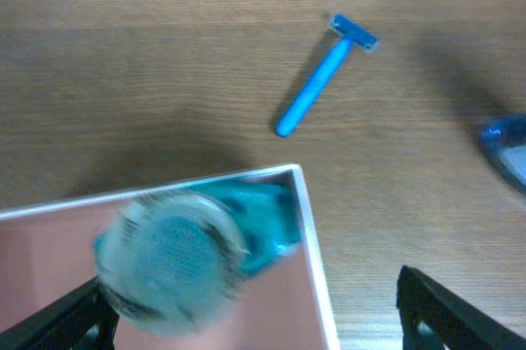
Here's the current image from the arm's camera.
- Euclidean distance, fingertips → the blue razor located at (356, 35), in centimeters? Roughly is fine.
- approx. 24 cm
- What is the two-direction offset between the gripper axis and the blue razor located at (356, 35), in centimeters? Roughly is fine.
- right 9 cm, then up 7 cm
